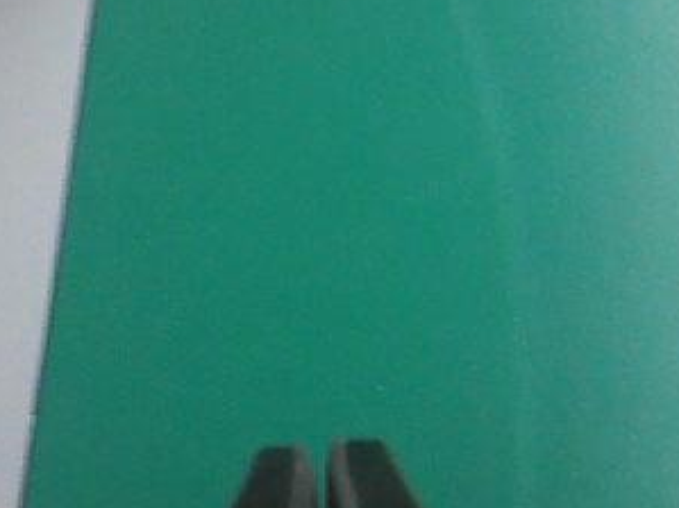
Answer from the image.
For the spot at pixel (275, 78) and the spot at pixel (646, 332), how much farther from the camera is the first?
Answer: 9.4 cm
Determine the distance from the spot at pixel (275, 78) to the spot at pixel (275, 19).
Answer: 2.9 cm
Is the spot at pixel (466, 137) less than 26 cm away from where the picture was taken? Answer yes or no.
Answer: no
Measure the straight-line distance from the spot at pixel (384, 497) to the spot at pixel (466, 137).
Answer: 32.7 cm
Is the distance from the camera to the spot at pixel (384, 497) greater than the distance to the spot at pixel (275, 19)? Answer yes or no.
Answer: no
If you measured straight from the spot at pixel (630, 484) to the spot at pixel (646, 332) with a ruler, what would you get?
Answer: 5.0 cm
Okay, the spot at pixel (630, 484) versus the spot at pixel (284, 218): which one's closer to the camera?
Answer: the spot at pixel (630, 484)
